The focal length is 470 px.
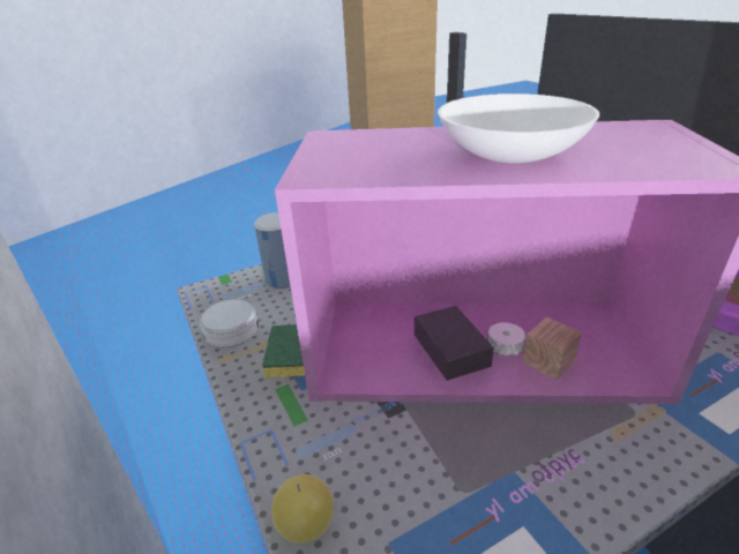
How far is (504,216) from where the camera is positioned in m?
0.683

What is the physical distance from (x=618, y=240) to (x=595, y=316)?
11.9cm

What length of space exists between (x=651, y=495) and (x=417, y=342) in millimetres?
327

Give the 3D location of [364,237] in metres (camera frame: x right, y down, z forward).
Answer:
(-0.008, -0.060, 0.713)

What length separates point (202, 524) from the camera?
4.247ft

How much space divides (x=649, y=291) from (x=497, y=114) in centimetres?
31.3

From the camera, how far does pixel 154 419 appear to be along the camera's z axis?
1.615 metres

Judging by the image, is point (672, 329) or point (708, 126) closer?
point (672, 329)

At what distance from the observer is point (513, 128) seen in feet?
1.848

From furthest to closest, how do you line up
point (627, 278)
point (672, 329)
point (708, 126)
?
point (708, 126)
point (627, 278)
point (672, 329)

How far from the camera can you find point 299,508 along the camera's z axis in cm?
44.1

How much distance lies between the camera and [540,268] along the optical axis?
726 mm

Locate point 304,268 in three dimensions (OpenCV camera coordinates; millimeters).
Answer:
(-73, -10, 533)

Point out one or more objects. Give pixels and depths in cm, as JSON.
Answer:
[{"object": "can", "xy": [271, 251], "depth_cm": 80.5}, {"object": "bowl", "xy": [516, 119], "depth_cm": 56.6}, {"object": "gear", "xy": [506, 338], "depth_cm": 65.9}, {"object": "sponge", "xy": [283, 352], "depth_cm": 66.8}]

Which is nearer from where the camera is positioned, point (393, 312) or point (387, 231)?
point (387, 231)

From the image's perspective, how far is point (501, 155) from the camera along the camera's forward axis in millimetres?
469

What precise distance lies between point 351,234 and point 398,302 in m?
0.144

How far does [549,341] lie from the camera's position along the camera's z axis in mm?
606
